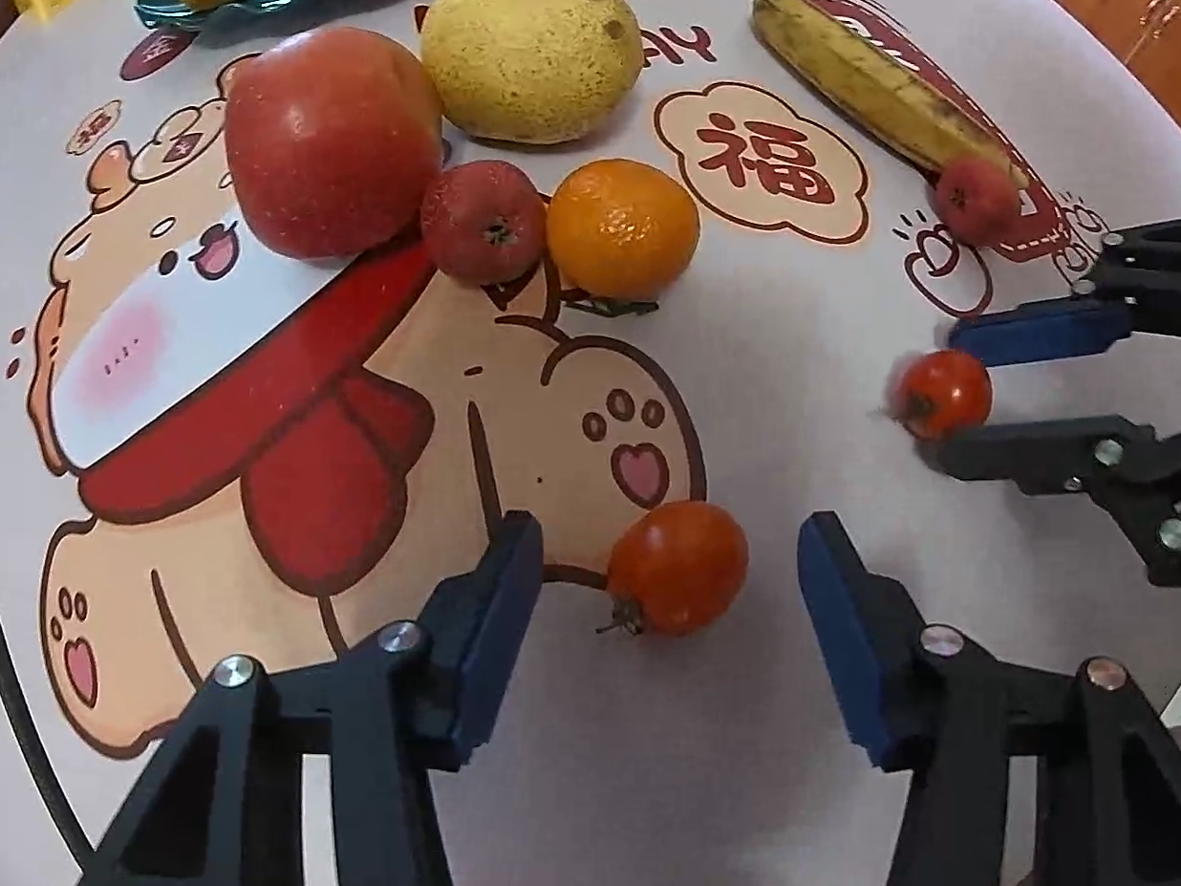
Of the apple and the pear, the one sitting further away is the pear.
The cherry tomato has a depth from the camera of 10.9 cm.
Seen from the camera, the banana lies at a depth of 20.0 cm.
